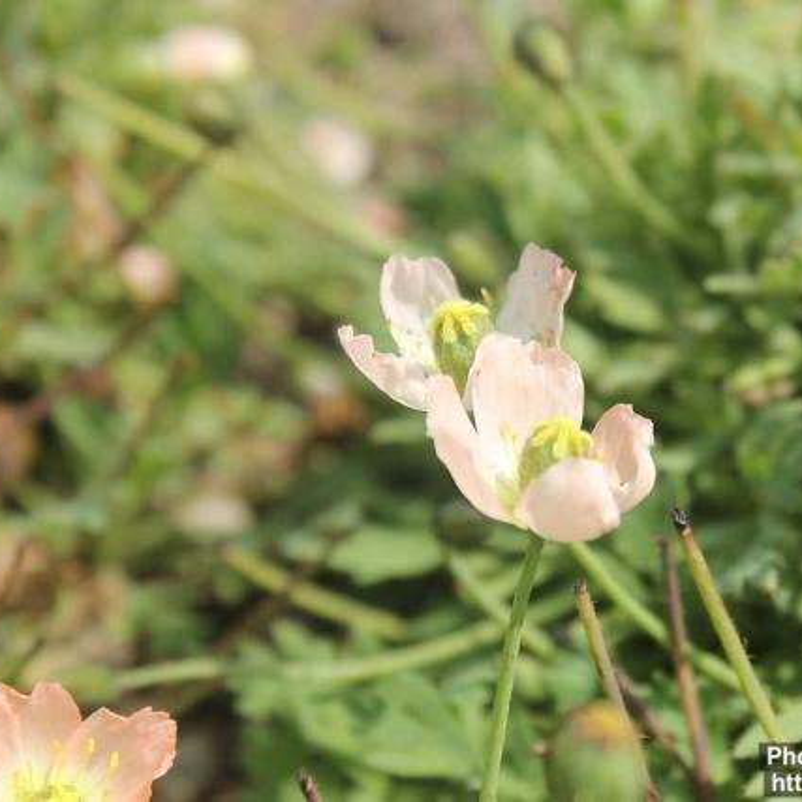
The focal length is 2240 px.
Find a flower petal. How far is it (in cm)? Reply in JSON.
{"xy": [462, 447], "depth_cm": 31.3}
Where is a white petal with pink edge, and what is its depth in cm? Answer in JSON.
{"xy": [414, 301], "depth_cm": 35.3}
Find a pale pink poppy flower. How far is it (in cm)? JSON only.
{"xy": [453, 322], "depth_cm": 33.9}
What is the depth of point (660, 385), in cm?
44.7
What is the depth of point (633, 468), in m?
0.318
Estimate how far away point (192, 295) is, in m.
0.520
